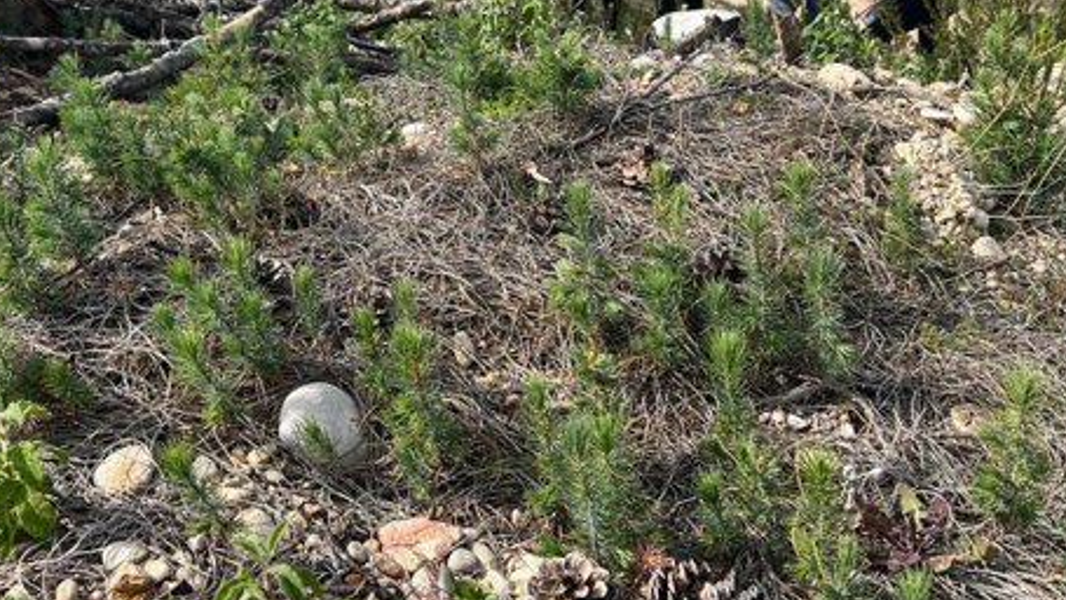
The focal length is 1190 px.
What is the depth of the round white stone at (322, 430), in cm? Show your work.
Edge pixels: (277, 427), (365, 427)
True size ≈ 20.3 cm
Size in the image = 365 - 277 = 88 px
Depth = focal length × true size / size in the image = 1190 × 20.3 / 88 = 274.5 cm
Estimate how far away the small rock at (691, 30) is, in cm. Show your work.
Edge pixels: (651, 34), (740, 26)
True size ≈ 35.7 cm
Size in the image = √((740 - 651)² + (34 - 26)²) = 89 px
Depth = focal length × true size / size in the image = 1190 × 35.7 / 89 = 477.3 cm
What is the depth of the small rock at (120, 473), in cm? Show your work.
Edge pixels: (93, 470), (155, 470)
True size ≈ 14.1 cm
Size in the image = 155 - 93 = 62 px
Depth = focal length × true size / size in the image = 1190 × 14.1 / 62 = 270.6 cm
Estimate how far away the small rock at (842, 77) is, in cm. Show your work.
Edge pixels: (821, 65), (869, 92)
True size ≈ 18.6 cm
Size in the image = √((869 - 821)² + (92 - 65)²) = 55 px
Depth = focal length × true size / size in the image = 1190 × 18.6 / 55 = 402.4 cm
